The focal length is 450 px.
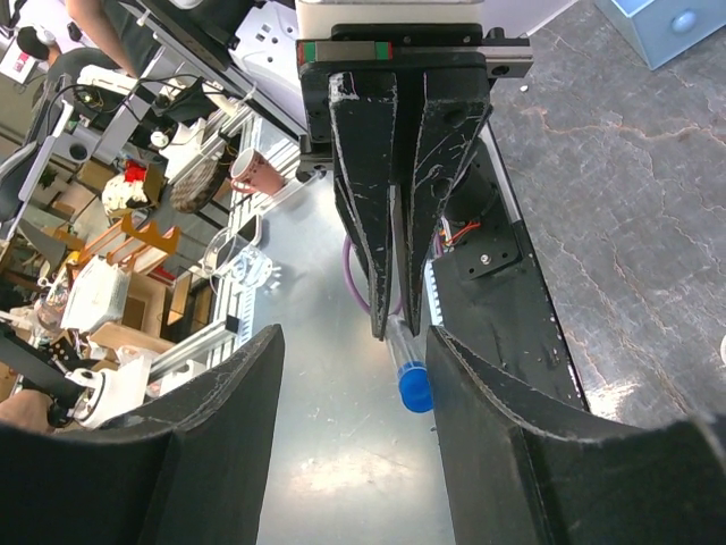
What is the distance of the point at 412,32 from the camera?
0.469ft

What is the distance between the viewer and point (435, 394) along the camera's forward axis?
5.17 inches

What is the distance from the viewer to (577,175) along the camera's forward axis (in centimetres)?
46.5

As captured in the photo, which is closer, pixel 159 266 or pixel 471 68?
pixel 471 68

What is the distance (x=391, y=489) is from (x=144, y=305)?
250.9 centimetres

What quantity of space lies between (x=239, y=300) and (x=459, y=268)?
454 millimetres

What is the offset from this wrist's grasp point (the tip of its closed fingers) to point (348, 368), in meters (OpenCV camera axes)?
(-0.013, 0.100, 0.413)

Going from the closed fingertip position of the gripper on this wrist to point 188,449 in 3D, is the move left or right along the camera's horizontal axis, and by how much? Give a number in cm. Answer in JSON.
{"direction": "left", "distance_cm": 2.4}

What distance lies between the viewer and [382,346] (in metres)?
0.540

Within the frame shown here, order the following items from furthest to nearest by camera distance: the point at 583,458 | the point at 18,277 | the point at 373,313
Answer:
the point at 18,277 → the point at 373,313 → the point at 583,458

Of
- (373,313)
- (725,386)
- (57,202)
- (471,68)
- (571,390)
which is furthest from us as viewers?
(57,202)

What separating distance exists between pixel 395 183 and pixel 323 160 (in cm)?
5.5

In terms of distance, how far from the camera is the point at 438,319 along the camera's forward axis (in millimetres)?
502

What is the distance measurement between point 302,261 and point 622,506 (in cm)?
70.1

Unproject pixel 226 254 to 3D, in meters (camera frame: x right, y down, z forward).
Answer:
(-0.242, -0.033, 0.798)

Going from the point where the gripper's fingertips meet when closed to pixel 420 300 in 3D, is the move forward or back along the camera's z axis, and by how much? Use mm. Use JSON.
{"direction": "forward", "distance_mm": 52}

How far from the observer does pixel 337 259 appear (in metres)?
0.673

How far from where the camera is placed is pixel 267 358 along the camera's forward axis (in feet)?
0.393

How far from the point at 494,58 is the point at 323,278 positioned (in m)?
0.542

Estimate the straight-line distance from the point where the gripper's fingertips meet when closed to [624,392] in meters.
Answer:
0.305

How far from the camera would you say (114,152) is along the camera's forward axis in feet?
2.252

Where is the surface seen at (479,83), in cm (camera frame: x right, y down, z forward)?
(3.8, -6.1, 14.1)

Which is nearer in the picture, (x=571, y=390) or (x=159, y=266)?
(x=571, y=390)

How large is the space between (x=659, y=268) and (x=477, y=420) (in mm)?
371

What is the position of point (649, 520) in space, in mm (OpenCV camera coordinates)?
(27, 23, 41)

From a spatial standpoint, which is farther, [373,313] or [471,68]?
[373,313]

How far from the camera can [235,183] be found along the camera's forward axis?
0.894 meters
